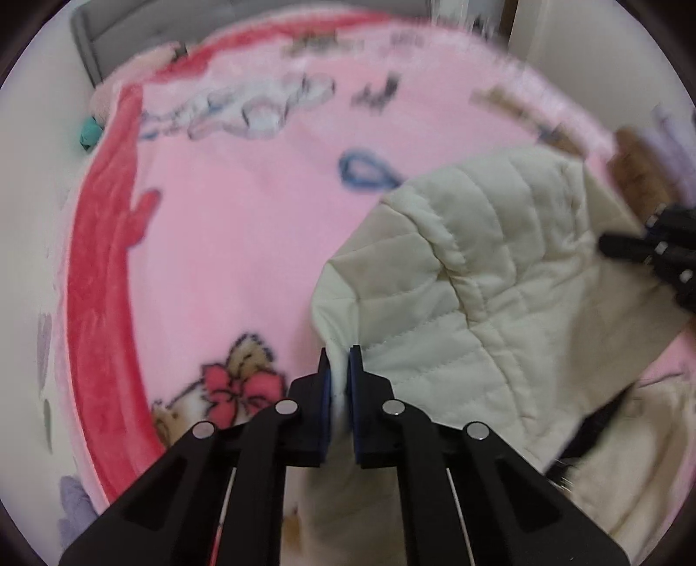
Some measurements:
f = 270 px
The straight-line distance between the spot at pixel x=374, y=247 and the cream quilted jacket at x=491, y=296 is 9.4 centimetres.
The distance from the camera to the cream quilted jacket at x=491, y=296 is 16.5 centimetres.
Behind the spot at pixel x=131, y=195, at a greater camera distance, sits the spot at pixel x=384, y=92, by 6.0 centimetres.
